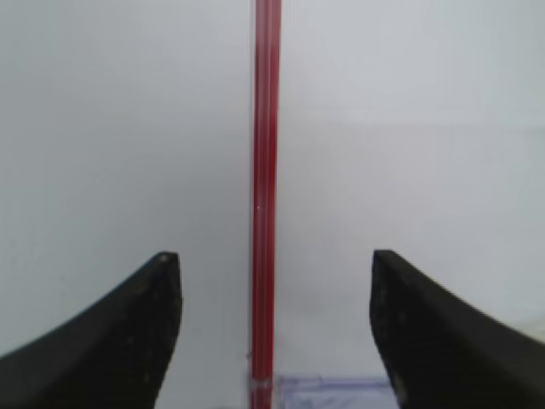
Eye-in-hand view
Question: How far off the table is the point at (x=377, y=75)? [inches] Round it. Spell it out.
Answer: zero inches

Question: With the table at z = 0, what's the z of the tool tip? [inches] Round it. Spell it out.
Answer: three inches

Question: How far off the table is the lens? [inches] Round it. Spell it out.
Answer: seven inches

